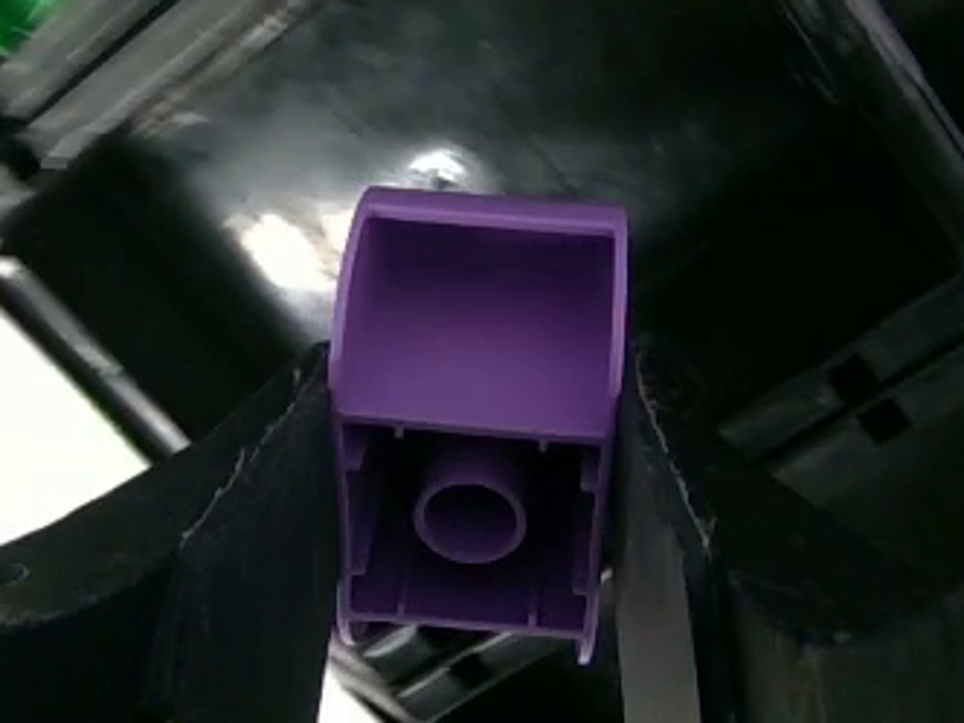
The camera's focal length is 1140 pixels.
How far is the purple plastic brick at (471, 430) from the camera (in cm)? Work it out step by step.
Real size ~ 5.6 cm
Edges: (457, 625), (489, 199)
Apparent size = sqrt((489 - 457)**2 + (625 - 199)**2) = 427 px
Depth = focal length * real size / apparent size = 1140 * 5.6 / 427 = 15.0 cm
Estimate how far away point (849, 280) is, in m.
0.212
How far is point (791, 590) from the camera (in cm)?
7.3
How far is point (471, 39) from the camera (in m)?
0.256
